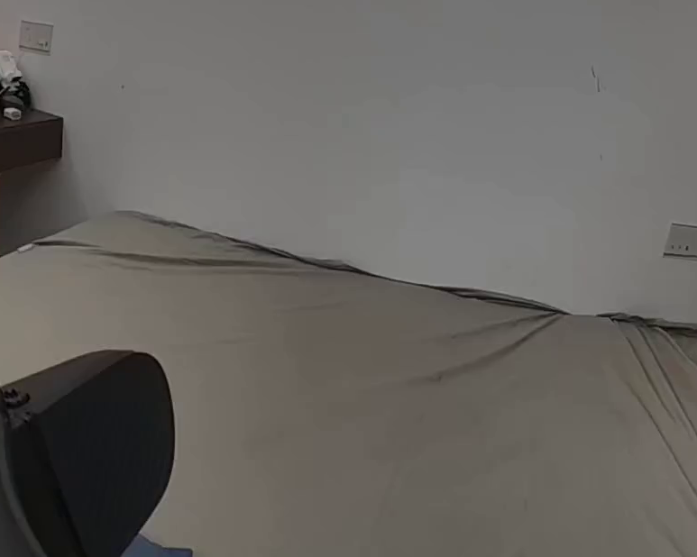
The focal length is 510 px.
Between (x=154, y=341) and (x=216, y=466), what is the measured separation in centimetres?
35.2

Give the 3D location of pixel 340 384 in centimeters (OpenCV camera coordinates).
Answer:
(-2.0, 20.6, 100.1)

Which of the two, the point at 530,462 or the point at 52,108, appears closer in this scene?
the point at 530,462

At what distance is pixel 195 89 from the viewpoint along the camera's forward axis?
1.39m

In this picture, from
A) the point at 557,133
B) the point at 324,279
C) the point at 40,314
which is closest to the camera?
the point at 40,314

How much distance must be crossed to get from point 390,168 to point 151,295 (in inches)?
27.08

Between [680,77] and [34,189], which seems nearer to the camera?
[680,77]

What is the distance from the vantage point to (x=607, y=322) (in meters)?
1.33

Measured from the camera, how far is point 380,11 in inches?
46.66

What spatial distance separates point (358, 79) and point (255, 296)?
61.3cm

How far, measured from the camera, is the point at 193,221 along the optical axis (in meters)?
1.55

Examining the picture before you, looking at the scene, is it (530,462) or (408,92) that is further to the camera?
(408,92)

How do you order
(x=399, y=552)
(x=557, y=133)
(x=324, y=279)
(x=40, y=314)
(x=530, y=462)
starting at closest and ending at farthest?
(x=399, y=552) < (x=530, y=462) < (x=40, y=314) < (x=557, y=133) < (x=324, y=279)

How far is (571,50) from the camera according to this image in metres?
1.11

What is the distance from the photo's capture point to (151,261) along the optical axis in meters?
1.32

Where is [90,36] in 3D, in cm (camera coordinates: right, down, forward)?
(-86.8, -69.4, 141.6)

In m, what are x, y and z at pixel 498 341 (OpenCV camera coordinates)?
(0.348, 0.161, 1.207)

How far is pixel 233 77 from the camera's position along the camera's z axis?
4.423 ft

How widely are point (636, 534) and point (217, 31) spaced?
4.893ft

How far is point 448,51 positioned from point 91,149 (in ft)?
3.90

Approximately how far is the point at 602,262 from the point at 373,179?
2.224 feet

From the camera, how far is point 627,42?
1.06m

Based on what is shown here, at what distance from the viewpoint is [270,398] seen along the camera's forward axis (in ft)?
3.06
